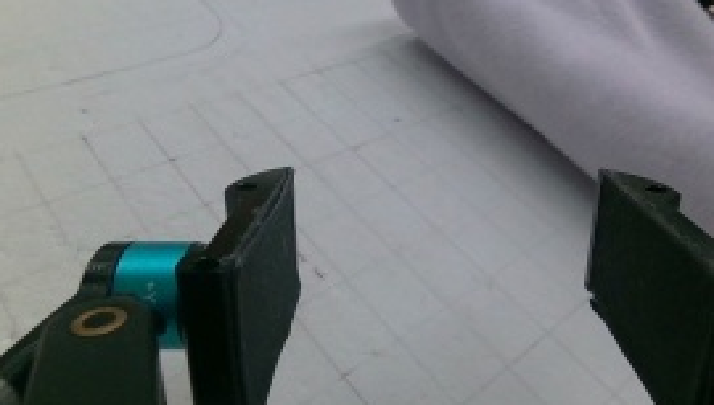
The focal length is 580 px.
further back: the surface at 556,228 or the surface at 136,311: the surface at 556,228
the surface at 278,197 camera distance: 9.6 centimeters
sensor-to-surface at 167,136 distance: 20.3 centimeters
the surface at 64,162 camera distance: 18.6 centimeters
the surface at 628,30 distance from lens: 22.1 centimeters
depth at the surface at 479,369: 15.7 centimeters
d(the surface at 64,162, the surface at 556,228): 16.6 centimeters
